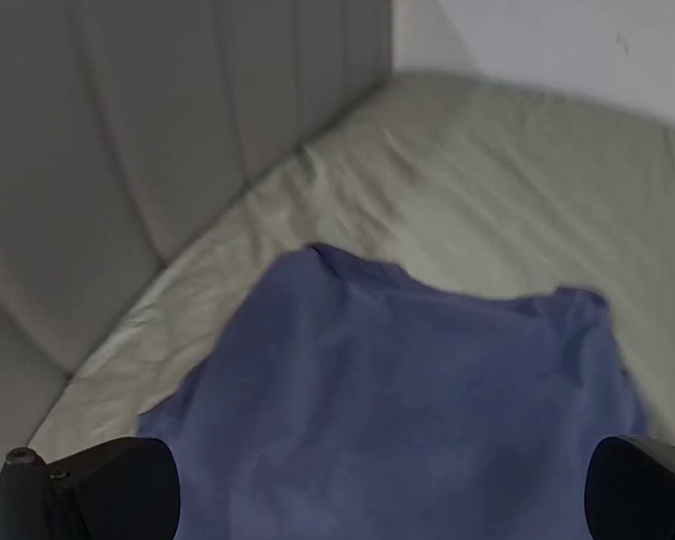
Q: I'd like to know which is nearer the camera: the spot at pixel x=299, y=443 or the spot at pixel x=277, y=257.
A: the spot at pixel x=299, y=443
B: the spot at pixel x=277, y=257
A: A
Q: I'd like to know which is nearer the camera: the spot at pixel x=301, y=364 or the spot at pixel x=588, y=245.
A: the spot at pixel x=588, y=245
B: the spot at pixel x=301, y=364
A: B
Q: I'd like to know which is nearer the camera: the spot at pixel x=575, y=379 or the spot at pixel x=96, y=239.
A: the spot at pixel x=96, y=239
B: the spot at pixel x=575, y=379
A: B
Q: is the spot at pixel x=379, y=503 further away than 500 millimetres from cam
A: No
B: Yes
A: A
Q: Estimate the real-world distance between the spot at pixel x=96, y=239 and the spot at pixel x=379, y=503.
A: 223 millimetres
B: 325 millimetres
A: B
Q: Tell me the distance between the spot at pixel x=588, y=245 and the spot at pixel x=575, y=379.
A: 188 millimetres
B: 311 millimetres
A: A
